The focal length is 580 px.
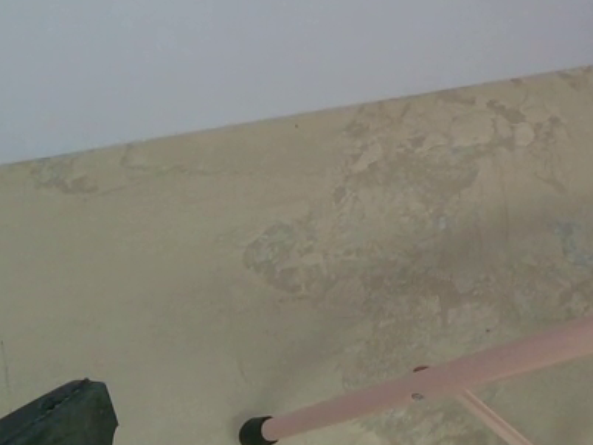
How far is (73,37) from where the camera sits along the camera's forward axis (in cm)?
48.9

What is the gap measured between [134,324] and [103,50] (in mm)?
234

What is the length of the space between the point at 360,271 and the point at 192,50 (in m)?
0.250

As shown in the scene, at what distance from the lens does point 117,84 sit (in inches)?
20.89

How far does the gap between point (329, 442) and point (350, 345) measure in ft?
0.241

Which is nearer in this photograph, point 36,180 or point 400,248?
point 400,248

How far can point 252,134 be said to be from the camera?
588mm

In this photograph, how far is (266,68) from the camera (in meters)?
0.563

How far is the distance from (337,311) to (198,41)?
10.62 inches

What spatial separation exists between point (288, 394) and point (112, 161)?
0.288 meters

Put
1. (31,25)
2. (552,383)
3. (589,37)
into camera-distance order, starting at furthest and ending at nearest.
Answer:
(589,37), (31,25), (552,383)

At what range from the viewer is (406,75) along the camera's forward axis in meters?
0.620

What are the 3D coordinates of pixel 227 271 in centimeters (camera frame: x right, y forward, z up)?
(-5.3, 47.2, -3.9)

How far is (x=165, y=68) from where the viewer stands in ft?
1.746

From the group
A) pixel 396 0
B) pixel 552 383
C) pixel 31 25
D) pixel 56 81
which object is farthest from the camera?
pixel 396 0

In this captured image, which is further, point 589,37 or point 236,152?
point 589,37

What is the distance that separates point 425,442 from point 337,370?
78 mm

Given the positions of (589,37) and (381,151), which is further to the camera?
(589,37)

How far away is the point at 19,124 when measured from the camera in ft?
1.745

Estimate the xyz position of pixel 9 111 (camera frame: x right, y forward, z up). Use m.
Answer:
(-0.243, 0.520, 0.096)

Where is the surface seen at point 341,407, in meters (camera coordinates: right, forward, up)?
(0.024, 0.298, -0.095)

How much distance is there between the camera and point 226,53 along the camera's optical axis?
539mm

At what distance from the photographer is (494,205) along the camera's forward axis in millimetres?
523
